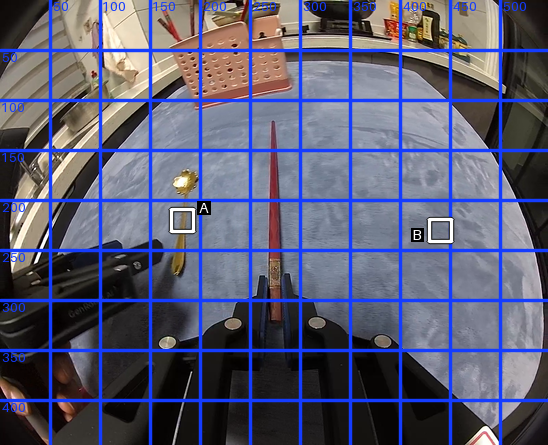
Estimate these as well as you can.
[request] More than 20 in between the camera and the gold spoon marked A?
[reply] no
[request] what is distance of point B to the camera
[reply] 5.4 in
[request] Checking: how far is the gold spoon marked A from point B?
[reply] 9.2 in
